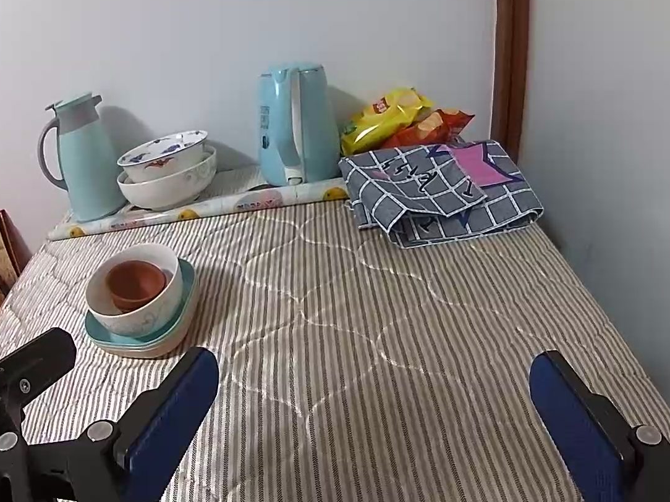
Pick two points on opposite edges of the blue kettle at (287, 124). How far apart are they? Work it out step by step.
Real size ~ 13.1 cm
Edges: (259, 124), (337, 124)
Apparent size = 337 - 259 = 78 px
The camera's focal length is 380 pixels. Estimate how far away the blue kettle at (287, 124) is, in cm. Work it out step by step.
Depth = focal length * real size / apparent size = 380 * 13.1 / 78 = 63.8 cm
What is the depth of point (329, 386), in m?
0.34
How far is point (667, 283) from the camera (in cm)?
39.9
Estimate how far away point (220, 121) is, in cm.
68.6
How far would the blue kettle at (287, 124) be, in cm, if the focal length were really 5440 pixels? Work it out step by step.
Depth = focal length * real size / apparent size = 5440 * 13.1 / 78 = 913.6 cm
